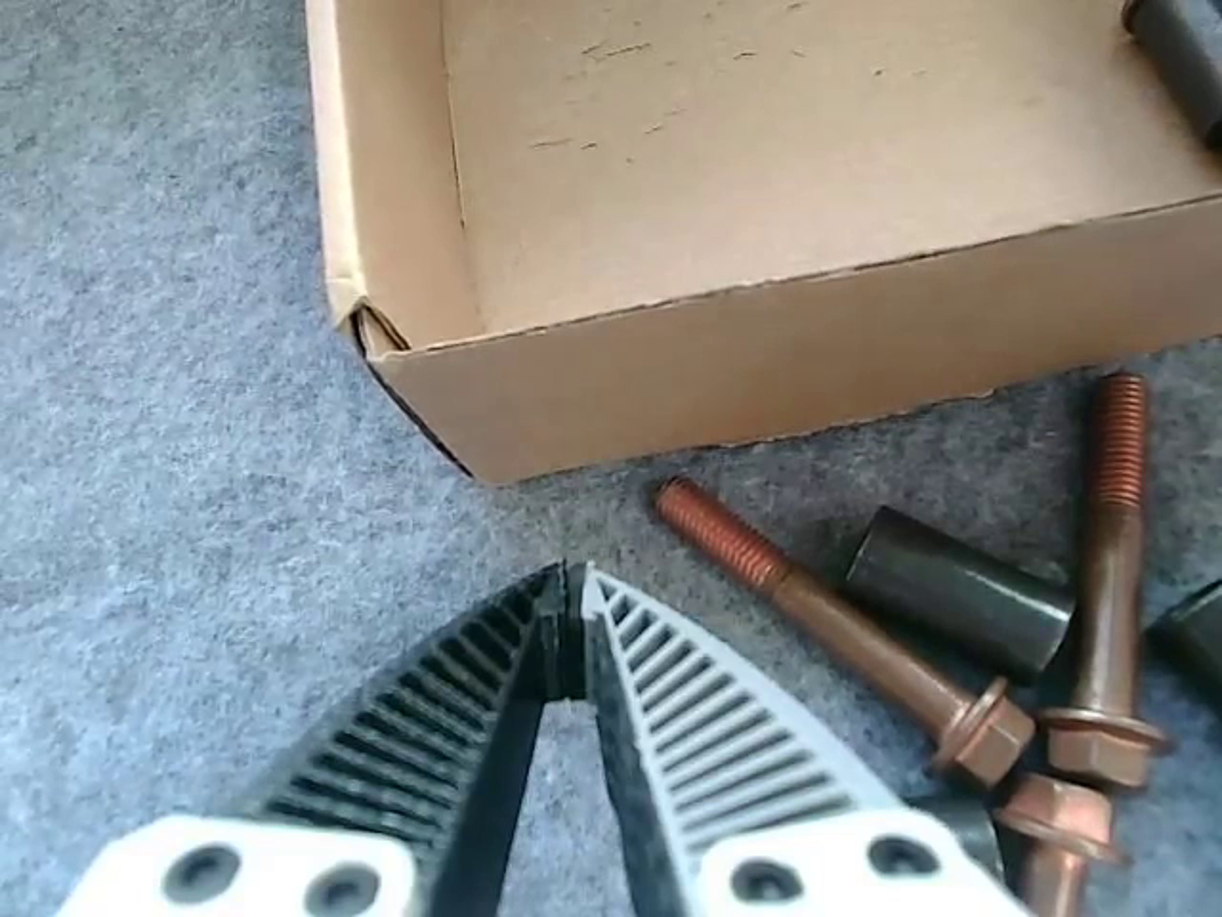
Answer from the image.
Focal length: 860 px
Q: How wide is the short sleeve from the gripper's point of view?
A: 0.6 inches
